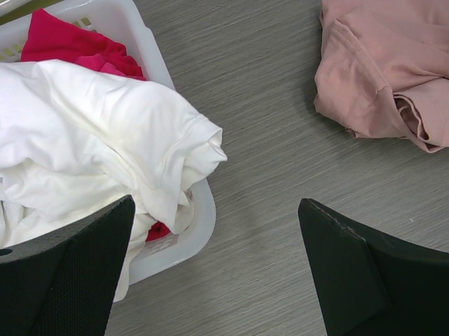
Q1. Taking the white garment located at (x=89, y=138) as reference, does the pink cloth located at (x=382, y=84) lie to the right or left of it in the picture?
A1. right

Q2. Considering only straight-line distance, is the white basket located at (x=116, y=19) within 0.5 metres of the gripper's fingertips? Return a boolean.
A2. true

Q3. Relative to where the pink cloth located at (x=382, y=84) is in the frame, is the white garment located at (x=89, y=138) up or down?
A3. down

